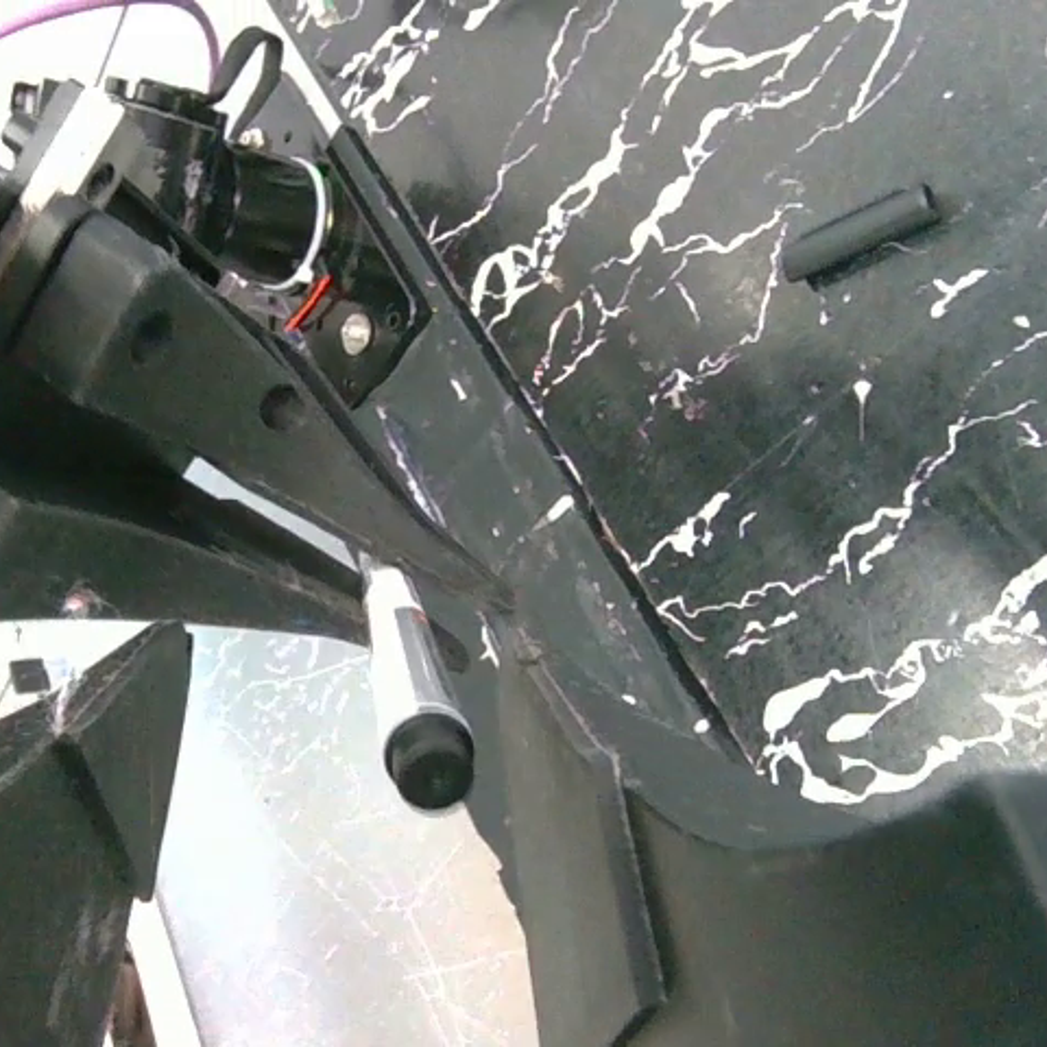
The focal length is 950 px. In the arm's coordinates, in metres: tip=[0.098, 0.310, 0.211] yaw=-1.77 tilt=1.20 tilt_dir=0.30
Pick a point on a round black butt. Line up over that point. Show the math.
Round black butt: pixel (428, 747)
Where the gripper would land: (871, 623)
Error right in the picture: about 0.043 m (as if seen from straight overhead; perspective puts the point's pixel left of the landing spot)
Error up in the picture: about -0.010 m
Picture right, in the arm's axes = (cos(yaw), sin(yaw)) = (cos(-1.77), sin(-1.77)) = (-0.198, -0.980)
Picture up, in the arm's axes = (-sin(yaw), cos(yaw)) = (0.980, -0.198)
Move = error right * picture right + error up * picture up = 0.043 * (-0.198, -0.980) + (-0.010) * (0.980, -0.198) = (-0.018, -0.040) m
New position = tip + move = (0.098, 0.310) + (-0.018, -0.040) = (0.080, 0.270) m
Distance to move = sqrt((-0.018)^2 + (-0.040)^2) = 0.044 m
Lined up before moving (within 0.02 m)? 0.044 >= 0.02, so no
